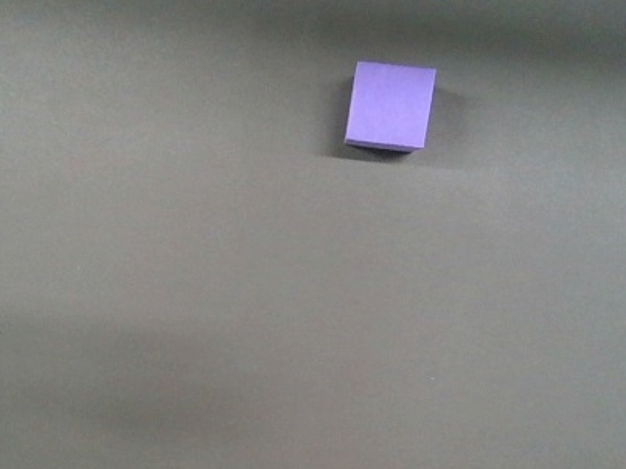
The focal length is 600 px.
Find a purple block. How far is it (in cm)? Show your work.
Pixel: (393, 95)
Endpoints: (384, 148), (396, 66)
Size in the image = √((396 - 384)² + (148 - 66)²) = 83 px
True size ≈ 6.2 cm
Depth = focal length · true size / size in the image = 600 · 6.2 / 83 = 44.8 cm
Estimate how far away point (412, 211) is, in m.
0.534
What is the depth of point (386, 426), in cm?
57.4
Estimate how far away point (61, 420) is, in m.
0.616
